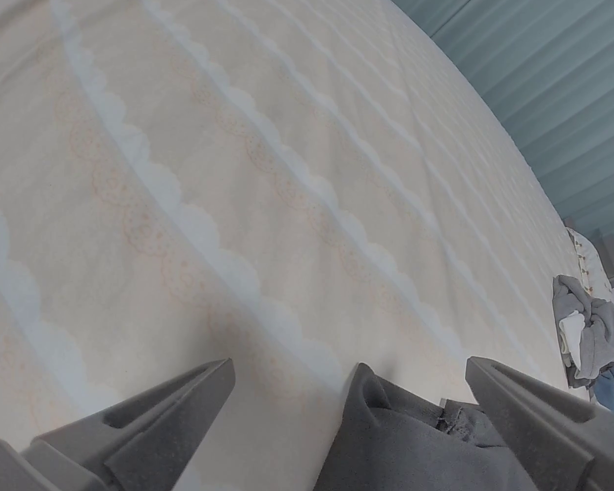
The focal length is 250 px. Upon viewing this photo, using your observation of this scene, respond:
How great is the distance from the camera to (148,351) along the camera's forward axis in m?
0.087

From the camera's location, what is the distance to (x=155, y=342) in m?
0.090

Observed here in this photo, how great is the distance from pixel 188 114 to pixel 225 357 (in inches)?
5.16

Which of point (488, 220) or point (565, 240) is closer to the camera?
point (488, 220)

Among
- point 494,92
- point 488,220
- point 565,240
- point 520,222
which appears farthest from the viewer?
point 494,92

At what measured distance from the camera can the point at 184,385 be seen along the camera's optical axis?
0.072 meters

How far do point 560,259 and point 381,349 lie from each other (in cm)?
77.3

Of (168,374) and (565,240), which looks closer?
(168,374)

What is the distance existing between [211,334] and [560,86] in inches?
63.39

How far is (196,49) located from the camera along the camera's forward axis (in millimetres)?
154

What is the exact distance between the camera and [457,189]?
264 mm

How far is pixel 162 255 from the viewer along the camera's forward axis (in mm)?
104

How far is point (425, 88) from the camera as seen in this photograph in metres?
0.371

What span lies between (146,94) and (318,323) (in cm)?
16.2

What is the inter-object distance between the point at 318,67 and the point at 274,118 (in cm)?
10.7

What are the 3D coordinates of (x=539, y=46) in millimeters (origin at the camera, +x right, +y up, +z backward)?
(1057, 959, -684)

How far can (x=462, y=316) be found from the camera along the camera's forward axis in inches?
7.20

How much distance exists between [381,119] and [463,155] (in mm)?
187

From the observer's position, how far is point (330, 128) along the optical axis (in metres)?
0.190

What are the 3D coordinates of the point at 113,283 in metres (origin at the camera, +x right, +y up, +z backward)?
(-0.077, -0.015, -0.090)

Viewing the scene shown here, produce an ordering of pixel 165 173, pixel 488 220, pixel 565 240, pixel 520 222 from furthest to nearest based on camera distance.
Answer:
pixel 565 240 → pixel 520 222 → pixel 488 220 → pixel 165 173

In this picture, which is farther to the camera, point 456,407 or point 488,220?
point 488,220

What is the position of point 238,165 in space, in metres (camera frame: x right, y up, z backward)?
(-0.039, 0.044, -0.139)
